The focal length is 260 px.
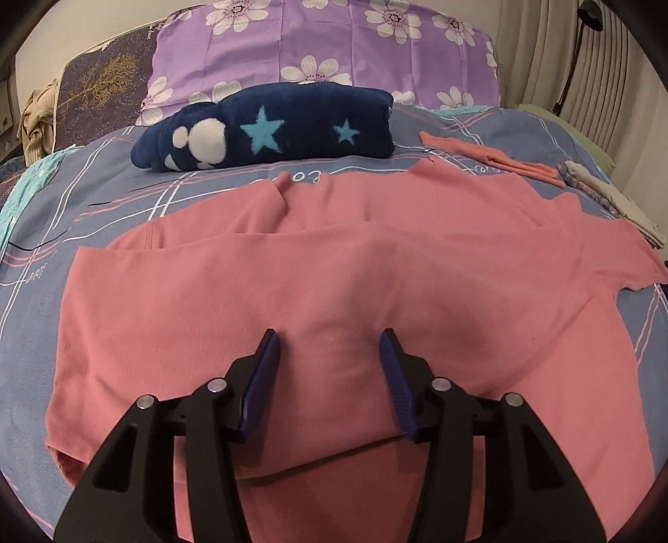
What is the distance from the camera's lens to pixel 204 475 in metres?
0.040

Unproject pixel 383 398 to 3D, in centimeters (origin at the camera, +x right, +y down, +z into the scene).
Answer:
(2.1, 5.1, 9.3)

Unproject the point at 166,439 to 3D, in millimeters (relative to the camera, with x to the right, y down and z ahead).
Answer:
(-56, 57, 60)

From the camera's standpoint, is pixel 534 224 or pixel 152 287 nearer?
pixel 152 287

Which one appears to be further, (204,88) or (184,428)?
(204,88)

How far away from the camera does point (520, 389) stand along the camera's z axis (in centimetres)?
9.2

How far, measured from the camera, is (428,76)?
725 mm

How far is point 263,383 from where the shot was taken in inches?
3.43

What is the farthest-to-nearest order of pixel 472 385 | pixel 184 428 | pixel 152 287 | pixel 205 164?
1. pixel 205 164
2. pixel 152 287
3. pixel 472 385
4. pixel 184 428

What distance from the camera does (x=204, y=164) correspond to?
27.9cm

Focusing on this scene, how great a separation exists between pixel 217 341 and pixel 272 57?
0.898 meters

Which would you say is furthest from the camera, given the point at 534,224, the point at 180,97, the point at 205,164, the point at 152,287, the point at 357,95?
the point at 180,97

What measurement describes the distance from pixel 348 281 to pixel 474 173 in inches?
8.38

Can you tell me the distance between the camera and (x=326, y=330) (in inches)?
4.41

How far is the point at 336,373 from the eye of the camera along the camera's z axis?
0.100 m

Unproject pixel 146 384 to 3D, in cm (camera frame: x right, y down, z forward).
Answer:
(-8.6, 5.2, 8.8)

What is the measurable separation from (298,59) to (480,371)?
936 millimetres

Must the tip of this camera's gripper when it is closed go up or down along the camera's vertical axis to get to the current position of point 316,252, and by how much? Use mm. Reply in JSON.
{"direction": "up", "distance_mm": 46}

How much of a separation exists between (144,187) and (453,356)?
0.330m

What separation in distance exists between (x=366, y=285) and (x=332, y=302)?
0.81 inches

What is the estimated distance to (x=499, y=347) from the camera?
107 mm

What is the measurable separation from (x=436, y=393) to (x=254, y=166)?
0.879 ft

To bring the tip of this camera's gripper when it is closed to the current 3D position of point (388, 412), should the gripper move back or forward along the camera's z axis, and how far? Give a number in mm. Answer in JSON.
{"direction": "back", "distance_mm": 41}

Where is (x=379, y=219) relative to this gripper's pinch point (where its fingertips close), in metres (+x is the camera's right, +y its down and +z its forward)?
(0.032, -0.069, 0.033)

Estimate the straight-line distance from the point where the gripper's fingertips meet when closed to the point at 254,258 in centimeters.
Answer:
6.1

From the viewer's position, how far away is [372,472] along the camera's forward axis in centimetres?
7.5

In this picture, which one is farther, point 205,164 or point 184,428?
point 205,164
